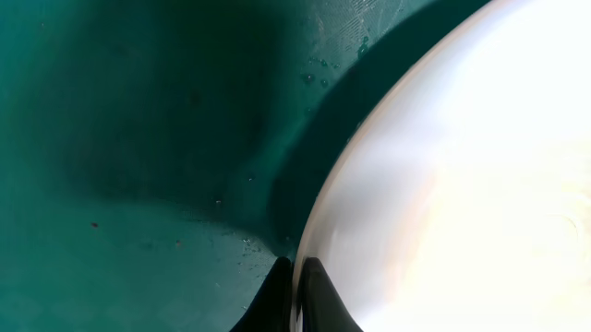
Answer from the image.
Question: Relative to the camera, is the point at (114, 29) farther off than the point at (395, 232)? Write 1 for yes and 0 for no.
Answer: 0

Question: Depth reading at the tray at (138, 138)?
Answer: 8.3 cm.

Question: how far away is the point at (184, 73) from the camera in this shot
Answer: 7.7 cm.

